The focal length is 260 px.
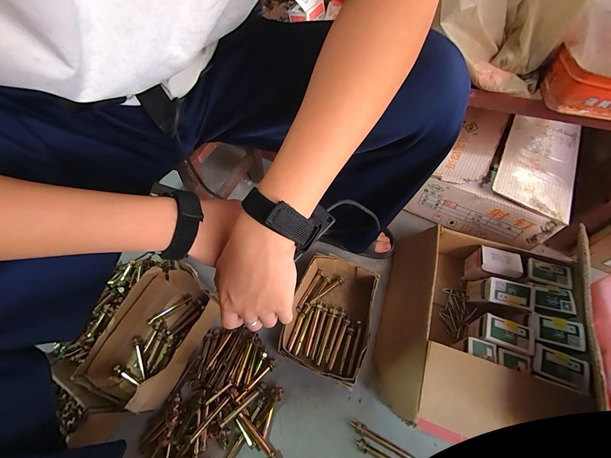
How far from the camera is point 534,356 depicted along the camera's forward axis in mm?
428

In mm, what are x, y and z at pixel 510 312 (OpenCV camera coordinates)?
(394, 161, 507)

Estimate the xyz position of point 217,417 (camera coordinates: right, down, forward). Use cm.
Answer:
(-16.1, 34.3, 48.2)

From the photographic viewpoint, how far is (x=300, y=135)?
0.702 ft

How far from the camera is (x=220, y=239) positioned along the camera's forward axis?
284 mm

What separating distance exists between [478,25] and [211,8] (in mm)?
403

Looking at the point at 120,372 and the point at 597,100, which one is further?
the point at 120,372

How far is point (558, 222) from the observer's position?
1.712 ft

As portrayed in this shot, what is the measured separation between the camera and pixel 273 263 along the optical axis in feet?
0.728

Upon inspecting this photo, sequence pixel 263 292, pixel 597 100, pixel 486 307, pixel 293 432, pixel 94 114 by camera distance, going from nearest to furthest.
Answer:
pixel 263 292 < pixel 94 114 < pixel 597 100 < pixel 293 432 < pixel 486 307

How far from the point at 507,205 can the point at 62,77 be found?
700 millimetres

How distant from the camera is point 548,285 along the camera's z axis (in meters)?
0.496

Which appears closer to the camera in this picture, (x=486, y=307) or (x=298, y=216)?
(x=298, y=216)

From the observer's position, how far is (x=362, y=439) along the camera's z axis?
46.1cm

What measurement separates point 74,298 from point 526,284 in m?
0.695

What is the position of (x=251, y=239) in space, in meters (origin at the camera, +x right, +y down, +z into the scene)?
(-0.044, 0.009, 0.217)

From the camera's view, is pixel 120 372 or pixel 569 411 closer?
pixel 569 411

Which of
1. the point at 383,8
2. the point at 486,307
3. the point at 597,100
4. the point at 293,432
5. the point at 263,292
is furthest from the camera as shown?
the point at 486,307

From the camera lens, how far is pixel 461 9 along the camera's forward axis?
14.40 inches

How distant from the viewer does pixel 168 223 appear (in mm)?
247

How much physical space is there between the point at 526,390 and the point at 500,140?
20.75 inches

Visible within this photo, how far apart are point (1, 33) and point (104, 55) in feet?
0.184

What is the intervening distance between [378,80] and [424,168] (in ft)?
0.698
